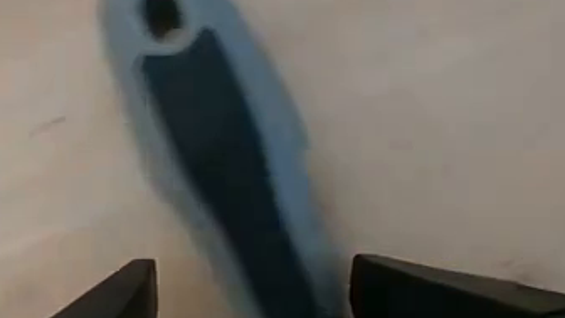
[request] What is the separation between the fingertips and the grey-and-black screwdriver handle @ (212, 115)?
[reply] Distance is 0.037 meters.
